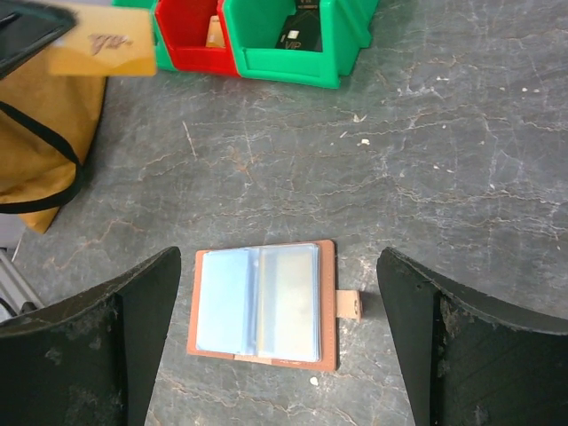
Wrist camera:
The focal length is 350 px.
**closer to camera: the spot at (220, 344) or the spot at (379, 264)?**
the spot at (379, 264)

**If I'm looking through this camera, how far away is the spot at (484, 337)?**
7.2 centimetres

**In three-dimensional space, how far apart are the spot at (208, 110) and the spot at (306, 202)?**
19.5 centimetres

**how far between the spot at (379, 264) and the spot at (220, 344)**
22.7 centimetres

**How far off is the spot at (329, 89) from whoever took this picture?**
33.3 centimetres

**i need the depth for the spot at (480, 39)**
26.6 centimetres

